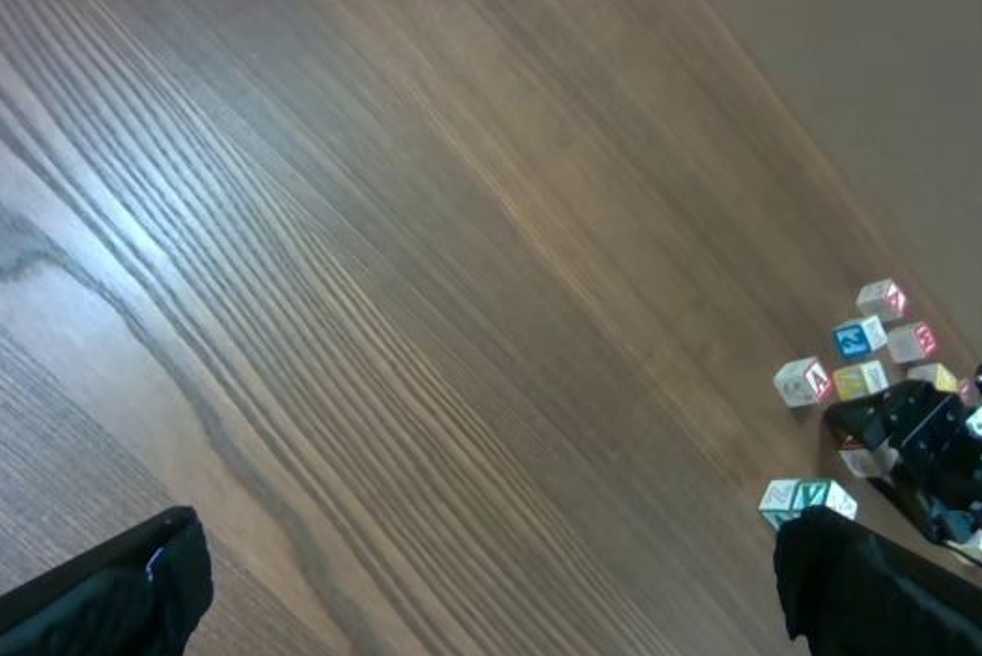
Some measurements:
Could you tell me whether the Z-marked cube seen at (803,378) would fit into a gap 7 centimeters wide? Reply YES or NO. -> YES
